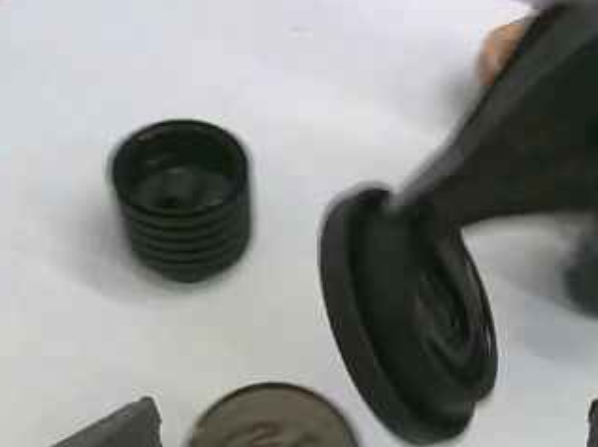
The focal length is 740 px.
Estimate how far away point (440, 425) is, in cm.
23.7
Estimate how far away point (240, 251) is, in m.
0.51
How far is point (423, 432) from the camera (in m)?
0.23
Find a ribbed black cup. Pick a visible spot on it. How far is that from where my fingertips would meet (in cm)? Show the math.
Where the fingertips would meet: at (370, 419), depth ≈ 14.9 cm
Ribbed black cup: at (178, 174), depth ≈ 48.8 cm
Ahead = object depth − fingertip depth = 48.8 − 14.9 = 33.9 cm
Right of the fingertips ≈ -13.2 cm
Down from the fingertips ≈ -12.2 cm
Total distance = √(ahead² + right² + down²) = √(33.9² + (-13.2)² + (-12.2)²) = 38.4 cm
